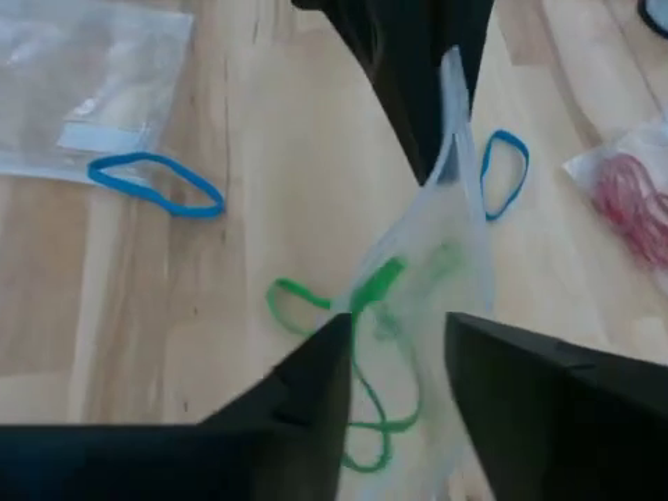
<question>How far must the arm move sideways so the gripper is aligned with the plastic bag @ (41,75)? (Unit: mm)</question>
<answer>214 millimeters to the left</answer>
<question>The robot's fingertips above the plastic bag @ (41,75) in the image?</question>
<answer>no</answer>
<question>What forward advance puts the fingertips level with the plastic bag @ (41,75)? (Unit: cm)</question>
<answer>about 21.6 centimeters</answer>
